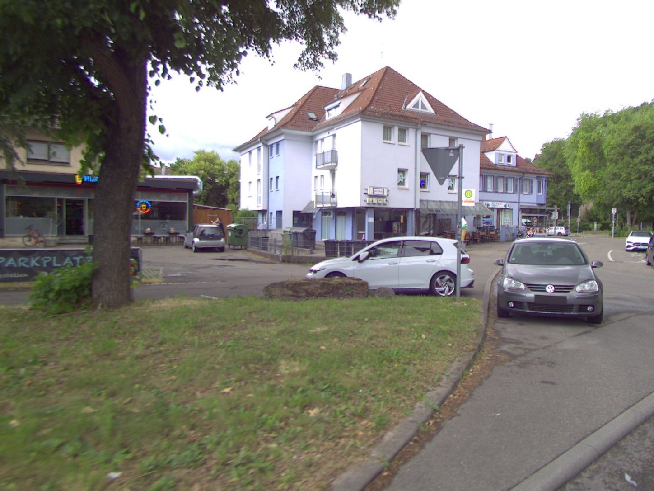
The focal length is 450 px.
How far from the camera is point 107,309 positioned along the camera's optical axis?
778cm

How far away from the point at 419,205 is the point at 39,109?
25715 mm

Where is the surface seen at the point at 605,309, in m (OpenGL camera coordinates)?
(5.62, -1.23, -8.76)

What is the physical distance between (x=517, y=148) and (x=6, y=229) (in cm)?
4549

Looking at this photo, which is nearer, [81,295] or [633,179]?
[81,295]

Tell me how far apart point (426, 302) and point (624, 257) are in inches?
853

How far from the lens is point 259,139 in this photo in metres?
40.5

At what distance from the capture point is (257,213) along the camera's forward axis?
43424 millimetres

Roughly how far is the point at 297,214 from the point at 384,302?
32089mm

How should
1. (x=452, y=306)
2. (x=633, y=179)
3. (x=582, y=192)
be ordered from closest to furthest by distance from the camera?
(x=452, y=306)
(x=633, y=179)
(x=582, y=192)

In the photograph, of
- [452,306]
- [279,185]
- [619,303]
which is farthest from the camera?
[279,185]

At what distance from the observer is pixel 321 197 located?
34.6m

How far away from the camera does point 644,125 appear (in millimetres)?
56910

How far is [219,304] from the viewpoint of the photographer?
26.0 feet

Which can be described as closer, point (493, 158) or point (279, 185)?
point (279, 185)

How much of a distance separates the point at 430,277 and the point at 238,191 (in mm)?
41958

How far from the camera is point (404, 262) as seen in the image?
1072cm

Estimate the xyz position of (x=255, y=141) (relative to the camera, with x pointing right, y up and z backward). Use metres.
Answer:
(-6.47, 9.18, -41.23)

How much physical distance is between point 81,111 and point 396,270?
714 cm

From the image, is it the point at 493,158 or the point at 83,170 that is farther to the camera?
the point at 493,158

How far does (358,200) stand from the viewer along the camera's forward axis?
29776mm

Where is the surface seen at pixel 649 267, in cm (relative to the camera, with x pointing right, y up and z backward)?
(1330, -87, -1779)

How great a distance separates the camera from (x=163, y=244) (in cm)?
2759
